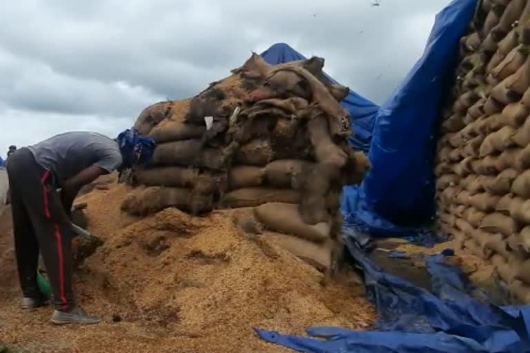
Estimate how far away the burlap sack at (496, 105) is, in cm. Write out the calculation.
Edges: (485, 102), (502, 110)
Real size ≈ 11.8 cm
Apparent size = √((502 - 485)² + (110 - 102)²) = 19 px
Focal length ≈ 670 px
Depth = focal length × real size / apparent size = 670 × 11.8 / 19 = 416.1 cm
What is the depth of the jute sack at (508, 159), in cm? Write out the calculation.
Edges: (496, 162), (518, 162)
Real size ≈ 12.9 cm
Apparent size = 518 - 496 = 22 px
Depth = focal length × real size / apparent size = 670 × 12.9 / 22 = 392.9 cm
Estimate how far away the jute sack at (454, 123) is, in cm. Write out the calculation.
Edges: (441, 124), (465, 124)
Real size ≈ 19.1 cm
Apparent size = 465 - 441 = 24 px
Depth = focal length × real size / apparent size = 670 × 19.1 / 24 = 533.2 cm
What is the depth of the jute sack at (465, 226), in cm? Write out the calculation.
Edges: (455, 218), (472, 231)
Real size ≈ 15.3 cm
Apparent size = √((472 - 455)² + (231 - 218)²) = 21 px
Depth = focal length × real size / apparent size = 670 × 15.3 / 21 = 488.1 cm
